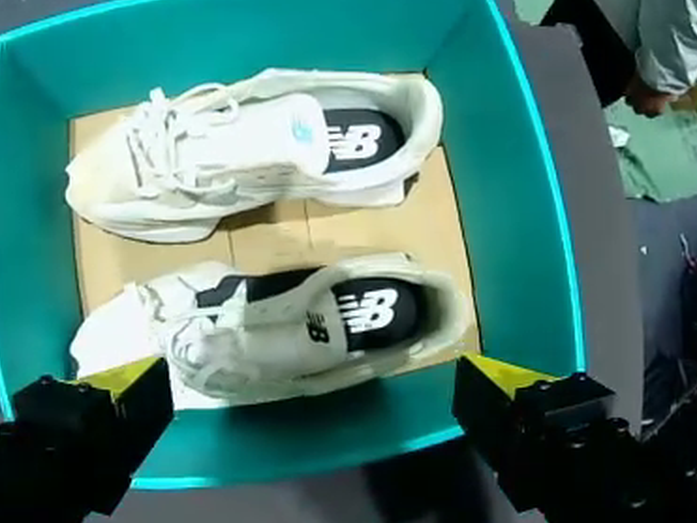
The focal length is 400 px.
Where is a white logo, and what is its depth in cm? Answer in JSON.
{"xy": [369, 313], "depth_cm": 24.6}
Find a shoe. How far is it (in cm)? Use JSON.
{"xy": [243, 339], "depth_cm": 23.4}
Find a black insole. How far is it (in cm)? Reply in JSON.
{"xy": [365, 138], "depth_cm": 33.6}
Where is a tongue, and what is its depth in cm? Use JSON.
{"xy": [277, 132], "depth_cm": 26.3}
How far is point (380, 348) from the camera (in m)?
0.242
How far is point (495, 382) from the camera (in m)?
0.085
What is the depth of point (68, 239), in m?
0.303
